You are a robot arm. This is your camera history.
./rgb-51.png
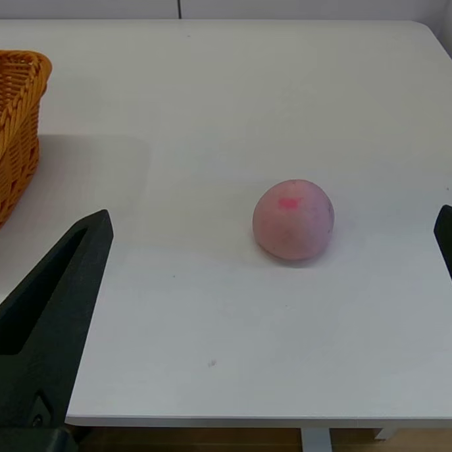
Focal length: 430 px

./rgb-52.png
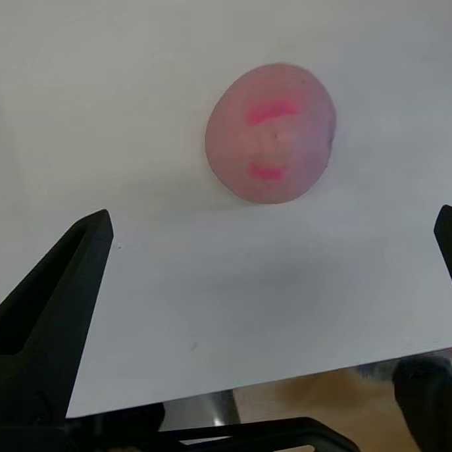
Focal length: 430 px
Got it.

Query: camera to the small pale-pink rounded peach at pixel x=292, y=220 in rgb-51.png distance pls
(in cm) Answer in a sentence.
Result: That's 28.1 centimetres.
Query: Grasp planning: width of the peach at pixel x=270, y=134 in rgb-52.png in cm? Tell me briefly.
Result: Roughly 7.5 centimetres.
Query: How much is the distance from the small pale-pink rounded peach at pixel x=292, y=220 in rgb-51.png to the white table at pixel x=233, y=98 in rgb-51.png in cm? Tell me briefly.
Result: Around 22.5 centimetres.
